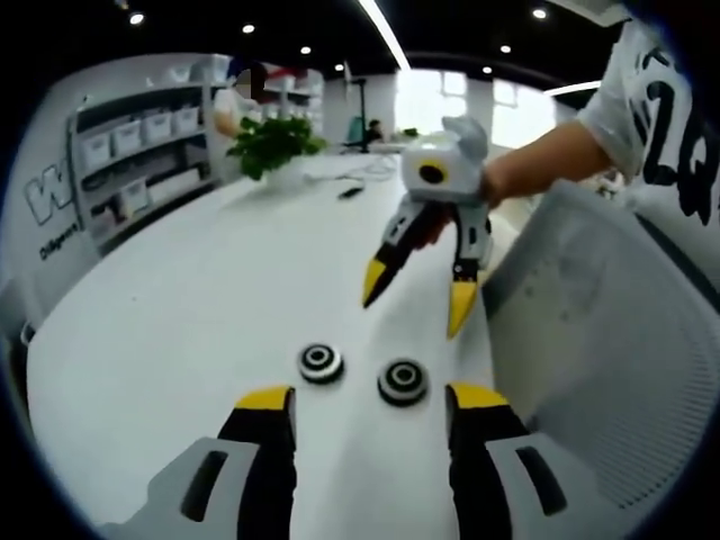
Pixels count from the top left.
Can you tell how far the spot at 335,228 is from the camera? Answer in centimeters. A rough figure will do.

49 centimetres.

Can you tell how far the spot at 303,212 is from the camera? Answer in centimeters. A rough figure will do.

60 centimetres.

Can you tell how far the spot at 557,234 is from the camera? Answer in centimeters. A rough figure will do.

21 centimetres.

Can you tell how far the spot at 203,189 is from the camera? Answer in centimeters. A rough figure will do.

218 centimetres.

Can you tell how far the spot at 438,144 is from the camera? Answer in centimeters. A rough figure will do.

18 centimetres.

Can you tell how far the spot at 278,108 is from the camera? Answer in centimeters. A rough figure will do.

272 centimetres.

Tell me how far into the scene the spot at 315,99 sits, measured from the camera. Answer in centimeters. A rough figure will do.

349 centimetres.

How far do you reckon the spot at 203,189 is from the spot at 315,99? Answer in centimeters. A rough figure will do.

280 centimetres.

